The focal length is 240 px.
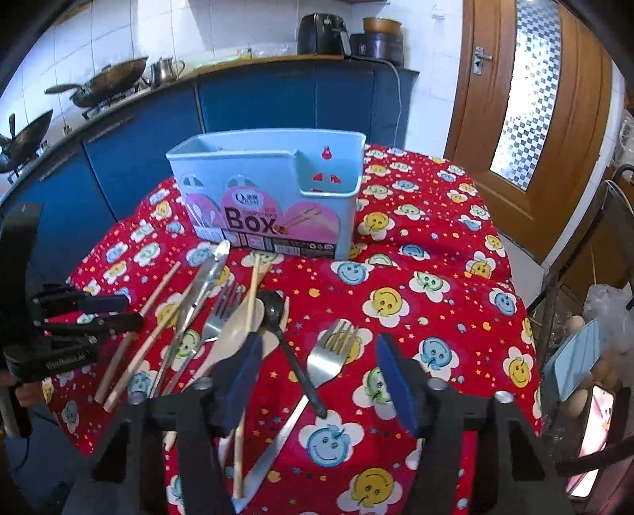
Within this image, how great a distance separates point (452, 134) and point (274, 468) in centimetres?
157.7

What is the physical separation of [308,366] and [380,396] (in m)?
0.054

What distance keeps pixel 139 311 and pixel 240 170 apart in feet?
0.559

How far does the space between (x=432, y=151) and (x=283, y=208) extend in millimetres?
1488

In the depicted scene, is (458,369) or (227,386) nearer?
(227,386)

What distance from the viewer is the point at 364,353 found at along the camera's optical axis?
0.552 feet

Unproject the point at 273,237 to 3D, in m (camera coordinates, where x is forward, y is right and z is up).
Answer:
(0.230, -0.042, 0.037)

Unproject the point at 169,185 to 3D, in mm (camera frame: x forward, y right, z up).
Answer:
(354, -266, 159)

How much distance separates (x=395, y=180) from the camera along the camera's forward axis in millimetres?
338

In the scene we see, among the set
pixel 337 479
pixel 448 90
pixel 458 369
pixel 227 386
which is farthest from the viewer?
pixel 448 90

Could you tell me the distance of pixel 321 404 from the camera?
0.466ft

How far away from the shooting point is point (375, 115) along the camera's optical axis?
1054 mm

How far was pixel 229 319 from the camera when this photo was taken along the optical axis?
0.598ft

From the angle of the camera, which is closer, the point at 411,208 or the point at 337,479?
the point at 337,479

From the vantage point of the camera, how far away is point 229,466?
11.5 cm

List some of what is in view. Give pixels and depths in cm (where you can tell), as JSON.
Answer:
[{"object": "black spoon", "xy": [277, 317], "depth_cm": 18.4}, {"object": "wooden door", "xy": [535, 99]}, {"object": "steel fork", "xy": [327, 357], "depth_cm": 16.3}, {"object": "pale spoon", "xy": [238, 337]}]

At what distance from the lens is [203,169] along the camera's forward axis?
0.187 metres

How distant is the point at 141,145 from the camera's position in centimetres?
49.8
